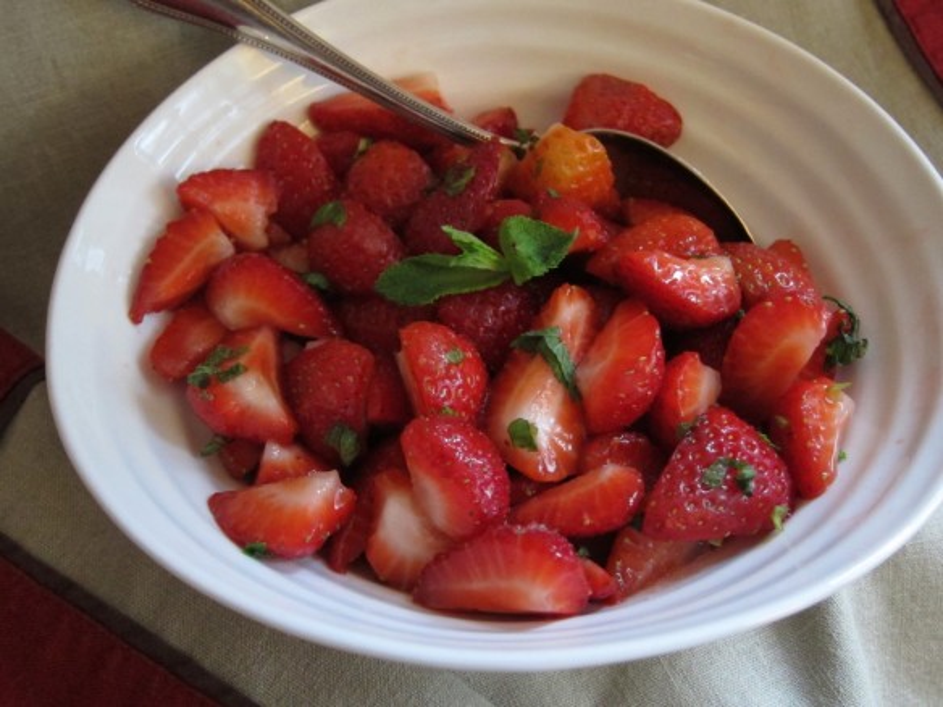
Q: check: width of the whole strawberry at x=719, y=483 < 5 centimetres?
A: Yes.
Q: How long is the mint sprig at x=477, y=262?
A: Approximately 4.6 centimetres.
Q: What is the longest measurement of the strawberry at x=541, y=394?
A: Approximately 4.3 centimetres.
Q: Give the depth of the strawberry at x=541, y=394 relative to the camera.
A: Approximately 31.0 centimetres.
Q: Distance between the whole strawberry at x=719, y=483 and the strawberry at x=541, y=394 please
A: Approximately 4.4 centimetres.
